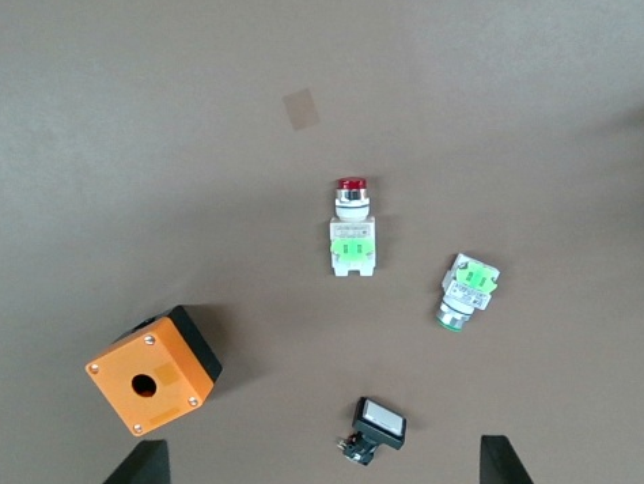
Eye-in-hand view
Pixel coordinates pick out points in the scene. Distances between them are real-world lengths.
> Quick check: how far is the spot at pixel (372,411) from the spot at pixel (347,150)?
about 23.9 cm
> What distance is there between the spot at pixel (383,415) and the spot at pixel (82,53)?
about 40.8 cm
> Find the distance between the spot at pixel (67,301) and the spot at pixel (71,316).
about 1.5 cm
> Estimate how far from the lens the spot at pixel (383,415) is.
about 48.5 cm
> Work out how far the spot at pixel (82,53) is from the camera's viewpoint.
about 45.0 cm
